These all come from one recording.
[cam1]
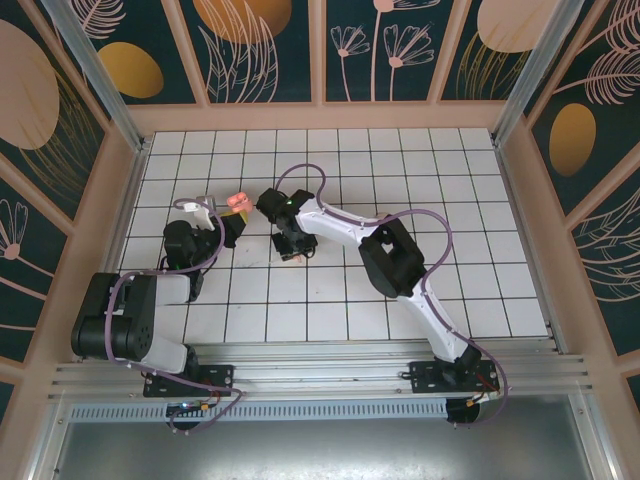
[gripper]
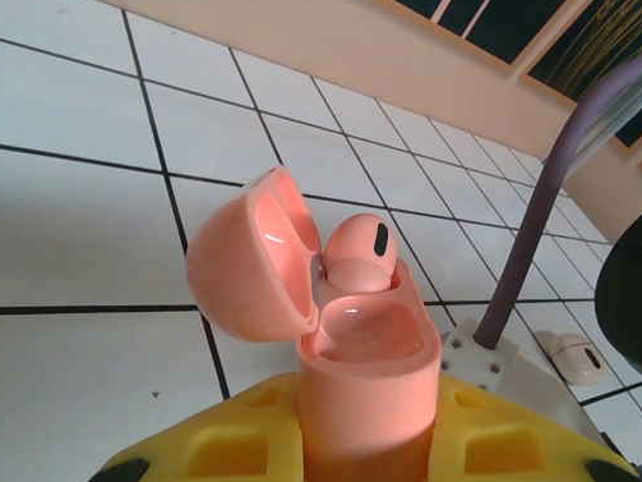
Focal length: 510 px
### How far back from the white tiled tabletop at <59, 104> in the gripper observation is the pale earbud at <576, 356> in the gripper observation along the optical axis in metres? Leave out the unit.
0.094

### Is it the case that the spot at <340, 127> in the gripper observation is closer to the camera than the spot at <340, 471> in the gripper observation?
No.

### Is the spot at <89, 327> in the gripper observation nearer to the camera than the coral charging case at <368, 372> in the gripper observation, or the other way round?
coral charging case at <368, 372> in the gripper observation

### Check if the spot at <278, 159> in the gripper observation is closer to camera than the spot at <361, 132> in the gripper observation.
Yes.

